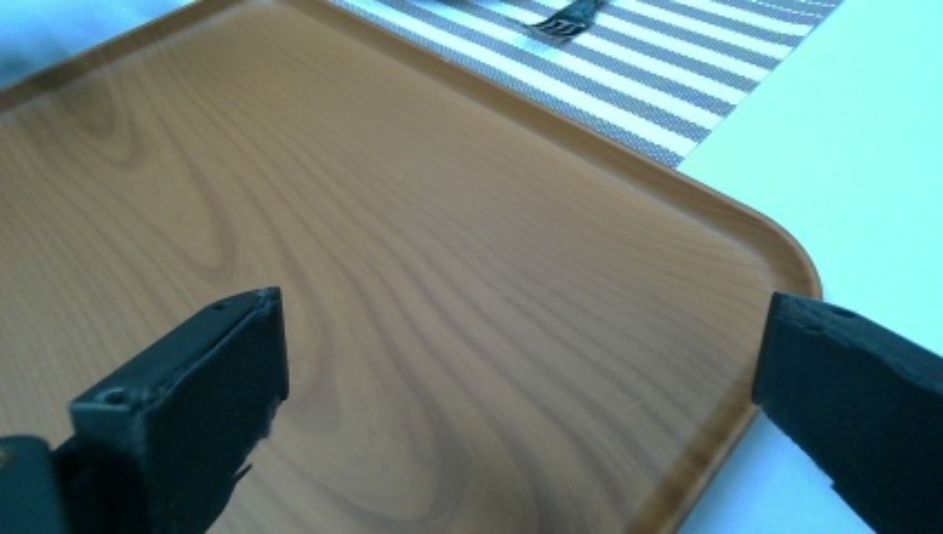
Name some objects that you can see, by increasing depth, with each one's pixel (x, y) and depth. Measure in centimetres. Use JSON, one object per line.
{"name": "brown wooden tray", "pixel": [503, 314], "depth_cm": 16.6}
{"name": "striped placemat", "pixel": [657, 78], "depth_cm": 24.0}

